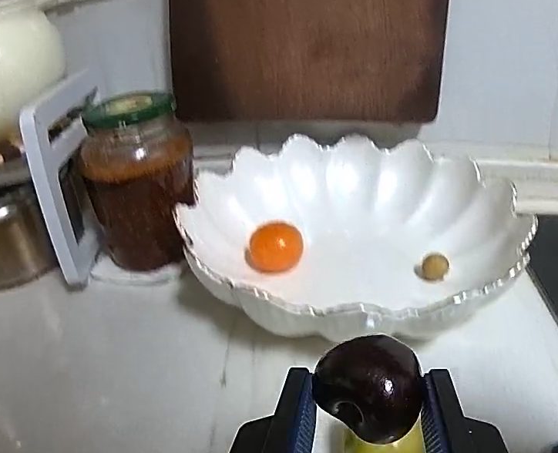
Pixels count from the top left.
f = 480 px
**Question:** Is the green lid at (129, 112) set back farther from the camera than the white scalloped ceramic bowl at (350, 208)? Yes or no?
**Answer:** No.

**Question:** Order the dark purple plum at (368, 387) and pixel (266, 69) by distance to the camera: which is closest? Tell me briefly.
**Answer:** Going with the dark purple plum at (368, 387).

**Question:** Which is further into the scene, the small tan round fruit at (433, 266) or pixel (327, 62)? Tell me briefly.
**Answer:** pixel (327, 62)

